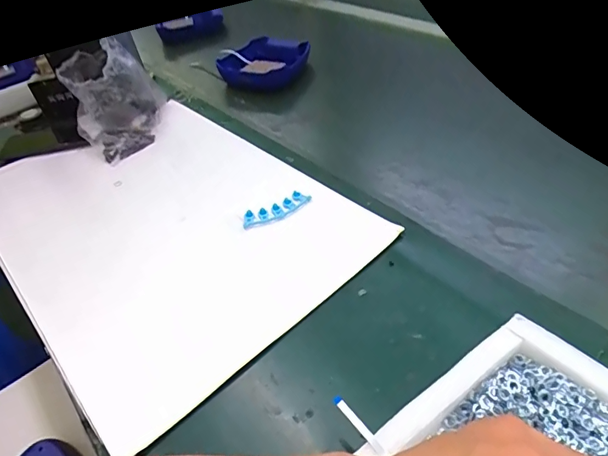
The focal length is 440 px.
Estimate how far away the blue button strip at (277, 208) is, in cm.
58.6
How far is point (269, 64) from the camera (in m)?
0.907
